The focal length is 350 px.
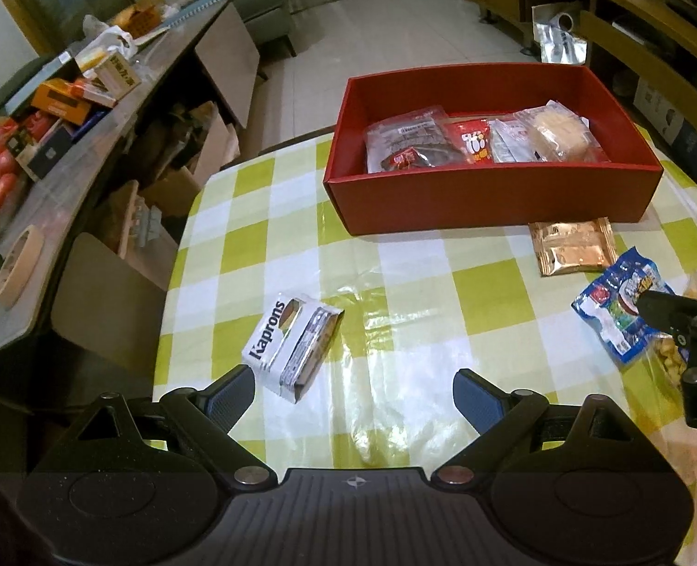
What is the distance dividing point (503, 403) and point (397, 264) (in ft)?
0.64

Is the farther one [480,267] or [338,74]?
[338,74]

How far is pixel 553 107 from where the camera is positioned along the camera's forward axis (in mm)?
253

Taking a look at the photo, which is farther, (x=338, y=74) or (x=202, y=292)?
(x=338, y=74)

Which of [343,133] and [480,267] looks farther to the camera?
[343,133]

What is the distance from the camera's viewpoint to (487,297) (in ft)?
0.81

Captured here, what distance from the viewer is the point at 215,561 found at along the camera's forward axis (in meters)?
0.04

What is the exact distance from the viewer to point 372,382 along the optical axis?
0.793ft

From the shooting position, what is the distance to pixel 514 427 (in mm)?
74

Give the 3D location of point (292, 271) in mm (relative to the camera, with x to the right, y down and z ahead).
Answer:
(-50, -10, 310)

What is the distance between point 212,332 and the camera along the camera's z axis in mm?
304

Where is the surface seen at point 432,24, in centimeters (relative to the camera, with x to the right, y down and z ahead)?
(34.4, -108.9, 111.7)

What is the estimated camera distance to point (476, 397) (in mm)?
112

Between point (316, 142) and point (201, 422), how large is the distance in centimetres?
38.9

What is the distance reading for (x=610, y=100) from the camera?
0.747 feet

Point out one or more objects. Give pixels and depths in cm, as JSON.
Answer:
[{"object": "long counter", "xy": [96, 155], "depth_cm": 33.0}, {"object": "blue snack bag", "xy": [619, 309], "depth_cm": 19.3}, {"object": "gold foil packet", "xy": [572, 251], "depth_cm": 23.2}, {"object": "red box", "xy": [490, 198], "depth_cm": 24.4}]

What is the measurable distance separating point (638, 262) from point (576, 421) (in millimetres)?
229

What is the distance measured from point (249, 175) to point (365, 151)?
6.07 inches
